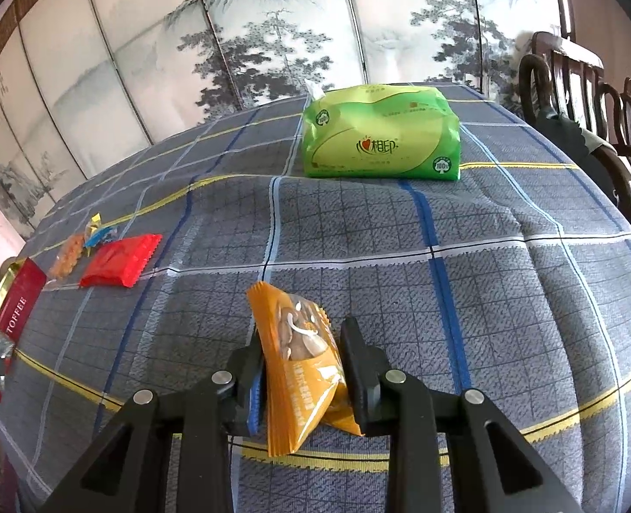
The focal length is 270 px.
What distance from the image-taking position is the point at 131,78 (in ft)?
2.135

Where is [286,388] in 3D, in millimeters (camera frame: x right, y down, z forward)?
(-9, 44, 81)

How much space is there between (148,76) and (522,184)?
1.093 meters

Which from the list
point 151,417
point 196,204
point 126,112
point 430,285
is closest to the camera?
point 151,417

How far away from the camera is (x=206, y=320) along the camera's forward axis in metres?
0.129

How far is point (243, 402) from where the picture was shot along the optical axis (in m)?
0.070

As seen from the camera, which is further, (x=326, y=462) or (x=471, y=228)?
(x=471, y=228)

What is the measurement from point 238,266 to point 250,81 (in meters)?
0.845

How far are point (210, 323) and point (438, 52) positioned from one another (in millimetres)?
1048

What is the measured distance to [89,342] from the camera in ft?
0.435

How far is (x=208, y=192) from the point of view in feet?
0.703

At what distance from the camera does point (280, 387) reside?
8.2 cm

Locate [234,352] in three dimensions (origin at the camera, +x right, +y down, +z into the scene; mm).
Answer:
(-30, 35, 91)

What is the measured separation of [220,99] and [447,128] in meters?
0.892

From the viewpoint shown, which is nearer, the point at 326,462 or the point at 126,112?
the point at 326,462

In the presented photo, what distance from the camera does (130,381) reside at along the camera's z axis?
109 millimetres

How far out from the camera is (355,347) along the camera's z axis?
0.304 ft
